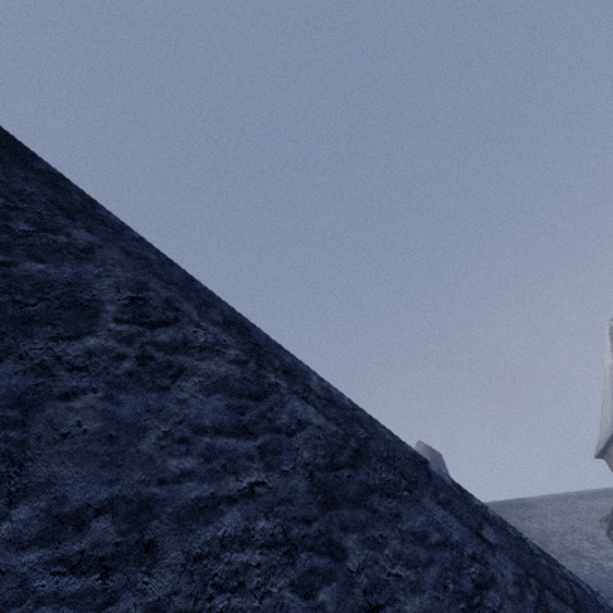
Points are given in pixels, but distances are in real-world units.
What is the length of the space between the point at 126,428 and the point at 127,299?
2.17 feet

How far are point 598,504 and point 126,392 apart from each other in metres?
40.0

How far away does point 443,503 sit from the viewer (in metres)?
2.42

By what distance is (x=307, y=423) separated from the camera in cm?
236

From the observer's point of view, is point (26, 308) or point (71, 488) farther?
point (26, 308)

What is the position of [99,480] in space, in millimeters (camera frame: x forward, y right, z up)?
(1801, -727, -629)

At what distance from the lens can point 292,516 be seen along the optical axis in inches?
79.5

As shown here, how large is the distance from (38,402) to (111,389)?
252 millimetres

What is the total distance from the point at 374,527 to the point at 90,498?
3.89 feet

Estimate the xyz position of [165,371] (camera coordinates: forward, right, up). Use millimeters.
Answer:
(2207, -610, -295)

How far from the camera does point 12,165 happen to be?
2.59m

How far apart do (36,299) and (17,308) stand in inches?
3.3

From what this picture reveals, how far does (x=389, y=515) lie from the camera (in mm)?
2232

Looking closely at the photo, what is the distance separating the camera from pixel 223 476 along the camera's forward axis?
201cm

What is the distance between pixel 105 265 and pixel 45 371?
25.5 inches

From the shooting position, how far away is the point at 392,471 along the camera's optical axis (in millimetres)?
2406

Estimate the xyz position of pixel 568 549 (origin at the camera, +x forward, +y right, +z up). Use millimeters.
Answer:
(23085, 13647, -12656)

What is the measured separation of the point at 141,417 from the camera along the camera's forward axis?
2.02 m

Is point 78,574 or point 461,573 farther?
point 461,573

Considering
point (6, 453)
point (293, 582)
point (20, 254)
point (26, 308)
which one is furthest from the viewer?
point (20, 254)

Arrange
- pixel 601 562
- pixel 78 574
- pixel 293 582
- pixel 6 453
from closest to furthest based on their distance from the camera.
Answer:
1. pixel 78 574
2. pixel 6 453
3. pixel 293 582
4. pixel 601 562

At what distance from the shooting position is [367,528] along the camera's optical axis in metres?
2.13

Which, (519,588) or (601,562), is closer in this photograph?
(519,588)
